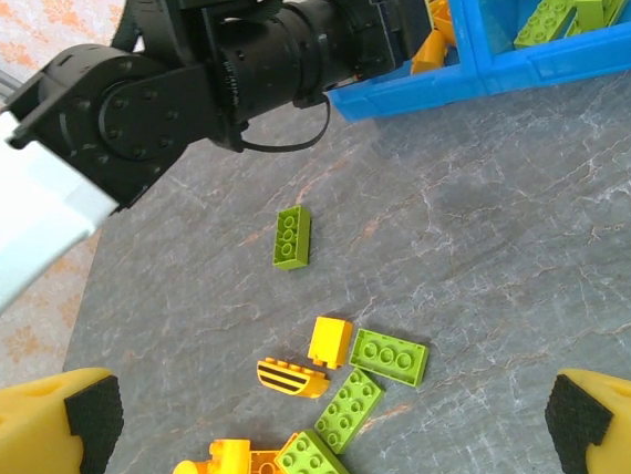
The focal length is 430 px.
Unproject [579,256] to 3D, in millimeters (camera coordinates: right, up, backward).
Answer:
(193, -14, -307)

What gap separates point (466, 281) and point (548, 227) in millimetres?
76

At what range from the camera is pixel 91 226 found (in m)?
0.209

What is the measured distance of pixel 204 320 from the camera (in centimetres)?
52.4

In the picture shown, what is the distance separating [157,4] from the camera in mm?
207

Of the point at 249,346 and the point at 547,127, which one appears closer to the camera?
the point at 547,127

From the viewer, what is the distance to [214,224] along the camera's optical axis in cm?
58.8

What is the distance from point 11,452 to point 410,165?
0.402 meters

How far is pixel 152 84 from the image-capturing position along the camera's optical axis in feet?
0.650

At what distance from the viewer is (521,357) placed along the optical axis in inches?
12.02

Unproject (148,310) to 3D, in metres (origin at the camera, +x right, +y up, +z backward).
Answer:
(-0.227, -0.100, -0.599)

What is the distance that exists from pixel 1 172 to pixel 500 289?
320 millimetres

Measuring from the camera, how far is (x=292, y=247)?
454 millimetres

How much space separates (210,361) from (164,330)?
0.106 metres

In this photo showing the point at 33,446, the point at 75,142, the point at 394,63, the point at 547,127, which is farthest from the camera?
the point at 547,127

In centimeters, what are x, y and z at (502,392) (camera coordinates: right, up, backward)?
(13.3, -11.1, -30.4)

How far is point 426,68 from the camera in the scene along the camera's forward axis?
0.423m

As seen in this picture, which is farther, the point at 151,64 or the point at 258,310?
the point at 258,310

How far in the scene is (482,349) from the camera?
323 millimetres

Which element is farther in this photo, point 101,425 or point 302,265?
point 302,265

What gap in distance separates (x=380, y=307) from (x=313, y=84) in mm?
206

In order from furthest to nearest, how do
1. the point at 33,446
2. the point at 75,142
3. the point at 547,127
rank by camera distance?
the point at 547,127
the point at 75,142
the point at 33,446

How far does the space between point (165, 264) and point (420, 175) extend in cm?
38.6
